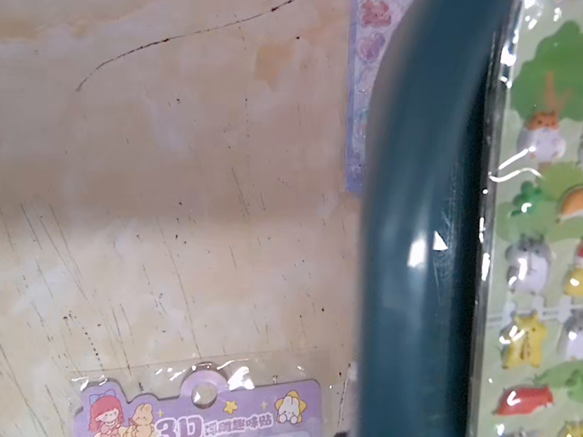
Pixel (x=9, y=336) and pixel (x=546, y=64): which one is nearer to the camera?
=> pixel (x=546, y=64)
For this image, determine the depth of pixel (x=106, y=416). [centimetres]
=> 19.6
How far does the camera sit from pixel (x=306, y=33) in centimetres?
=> 21.1
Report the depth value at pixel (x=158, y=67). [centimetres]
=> 20.4
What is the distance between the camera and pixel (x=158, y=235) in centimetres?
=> 20.1
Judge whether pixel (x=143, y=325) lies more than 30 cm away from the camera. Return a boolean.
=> false
